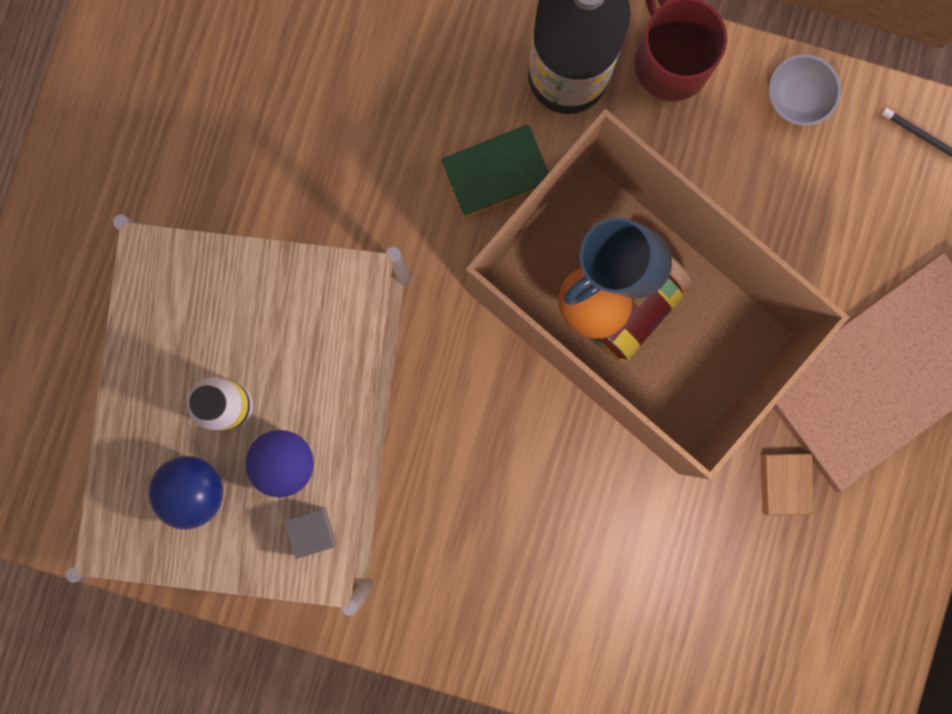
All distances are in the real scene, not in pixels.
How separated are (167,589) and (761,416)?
25.95 inches

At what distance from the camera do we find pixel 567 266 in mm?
1608

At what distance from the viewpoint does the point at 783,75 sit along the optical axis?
1.613m

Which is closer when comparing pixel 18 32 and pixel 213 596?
pixel 213 596

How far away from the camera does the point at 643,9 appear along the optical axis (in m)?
1.627

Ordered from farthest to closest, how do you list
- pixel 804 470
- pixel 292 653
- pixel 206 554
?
1. pixel 292 653
2. pixel 804 470
3. pixel 206 554

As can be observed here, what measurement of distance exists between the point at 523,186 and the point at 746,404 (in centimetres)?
33.1

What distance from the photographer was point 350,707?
237.1 cm

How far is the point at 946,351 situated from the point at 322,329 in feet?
2.186

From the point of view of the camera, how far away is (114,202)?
161.5 centimetres

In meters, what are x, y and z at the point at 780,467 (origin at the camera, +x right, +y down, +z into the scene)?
(0.320, 0.116, 1.567)

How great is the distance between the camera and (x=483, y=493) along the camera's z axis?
1.598 meters

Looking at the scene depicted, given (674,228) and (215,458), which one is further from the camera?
(674,228)

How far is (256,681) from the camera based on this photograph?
7.788 feet

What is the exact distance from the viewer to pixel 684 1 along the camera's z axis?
1.526 m

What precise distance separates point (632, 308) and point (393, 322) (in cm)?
26.1

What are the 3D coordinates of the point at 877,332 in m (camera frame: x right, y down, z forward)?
(0.425, -0.026, 1.574)
